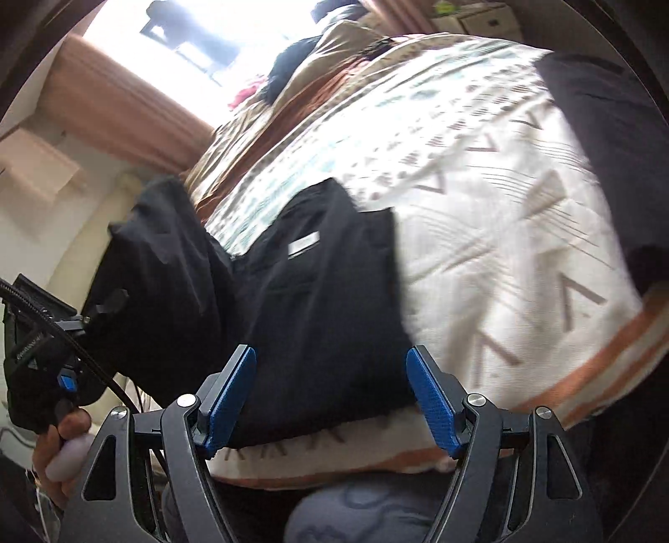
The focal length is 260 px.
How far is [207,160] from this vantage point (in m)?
1.326

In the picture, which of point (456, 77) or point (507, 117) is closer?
point (507, 117)

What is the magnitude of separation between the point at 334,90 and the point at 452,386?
38.11 inches

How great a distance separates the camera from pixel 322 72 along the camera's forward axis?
0.781m

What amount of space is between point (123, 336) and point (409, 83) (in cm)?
64.0

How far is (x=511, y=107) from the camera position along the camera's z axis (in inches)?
8.59

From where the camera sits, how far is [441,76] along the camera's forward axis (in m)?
0.371

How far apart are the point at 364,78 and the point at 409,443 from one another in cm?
84.8

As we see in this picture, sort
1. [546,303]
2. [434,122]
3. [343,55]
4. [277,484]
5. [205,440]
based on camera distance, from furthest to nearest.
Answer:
1. [343,55]
2. [434,122]
3. [277,484]
4. [546,303]
5. [205,440]

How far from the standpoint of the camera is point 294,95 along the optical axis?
2.689ft

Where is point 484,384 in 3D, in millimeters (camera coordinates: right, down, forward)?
(94, 64, 143)

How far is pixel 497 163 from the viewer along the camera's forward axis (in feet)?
0.680

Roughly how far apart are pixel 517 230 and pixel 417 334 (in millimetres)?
117

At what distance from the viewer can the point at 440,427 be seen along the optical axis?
74 millimetres

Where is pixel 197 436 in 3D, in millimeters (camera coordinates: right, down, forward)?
(-42, 45, 62)

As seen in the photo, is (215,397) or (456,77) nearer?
(215,397)

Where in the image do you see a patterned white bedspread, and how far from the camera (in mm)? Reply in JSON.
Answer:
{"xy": [480, 200], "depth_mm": 206}

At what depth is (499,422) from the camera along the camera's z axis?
0.061 meters
